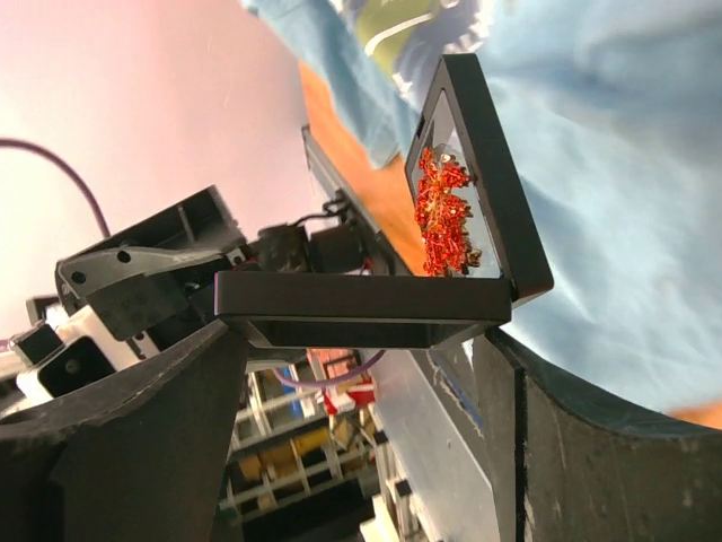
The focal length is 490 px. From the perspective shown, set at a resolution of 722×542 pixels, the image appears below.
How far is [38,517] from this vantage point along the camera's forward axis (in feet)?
0.208

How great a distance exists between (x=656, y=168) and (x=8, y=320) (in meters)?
1.027

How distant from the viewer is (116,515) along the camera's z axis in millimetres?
78

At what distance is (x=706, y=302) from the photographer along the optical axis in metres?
0.154

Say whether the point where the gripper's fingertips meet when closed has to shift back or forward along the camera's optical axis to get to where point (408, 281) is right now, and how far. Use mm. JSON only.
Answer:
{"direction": "back", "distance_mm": 38}

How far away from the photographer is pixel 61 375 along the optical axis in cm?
29.8

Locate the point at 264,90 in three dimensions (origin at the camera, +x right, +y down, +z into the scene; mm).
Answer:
(-154, -289, 781)

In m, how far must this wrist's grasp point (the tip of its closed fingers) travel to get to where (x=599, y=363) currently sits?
0.115

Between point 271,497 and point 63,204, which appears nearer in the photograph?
point 63,204

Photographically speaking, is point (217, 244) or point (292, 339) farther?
point (217, 244)

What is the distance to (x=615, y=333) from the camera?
20.0 cm

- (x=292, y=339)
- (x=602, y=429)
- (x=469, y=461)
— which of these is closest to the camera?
(x=602, y=429)

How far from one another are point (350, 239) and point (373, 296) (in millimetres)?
498

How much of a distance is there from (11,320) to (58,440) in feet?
3.288

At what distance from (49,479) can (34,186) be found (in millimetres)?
853

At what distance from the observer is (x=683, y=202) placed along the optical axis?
154 mm

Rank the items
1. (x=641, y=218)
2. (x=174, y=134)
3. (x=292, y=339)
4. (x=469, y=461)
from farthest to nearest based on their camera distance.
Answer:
(x=174, y=134)
(x=469, y=461)
(x=641, y=218)
(x=292, y=339)

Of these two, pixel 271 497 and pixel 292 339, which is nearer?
pixel 292 339

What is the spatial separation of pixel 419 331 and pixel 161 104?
730 millimetres

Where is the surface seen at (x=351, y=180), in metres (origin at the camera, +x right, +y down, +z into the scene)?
(-0.011, -0.116, 0.617)

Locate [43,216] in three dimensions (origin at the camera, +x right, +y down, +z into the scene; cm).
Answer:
(-51.0, -8.8, 79.1)

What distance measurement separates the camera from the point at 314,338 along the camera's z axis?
14.5cm

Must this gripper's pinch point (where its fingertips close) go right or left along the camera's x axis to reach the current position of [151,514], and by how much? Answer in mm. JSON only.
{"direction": "left", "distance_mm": 38}

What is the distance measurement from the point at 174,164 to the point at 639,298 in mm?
766

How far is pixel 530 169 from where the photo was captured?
222 mm

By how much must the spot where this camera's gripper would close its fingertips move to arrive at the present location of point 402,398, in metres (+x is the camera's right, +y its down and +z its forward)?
(0.060, 0.165, 0.547)

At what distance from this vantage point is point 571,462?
0.070m
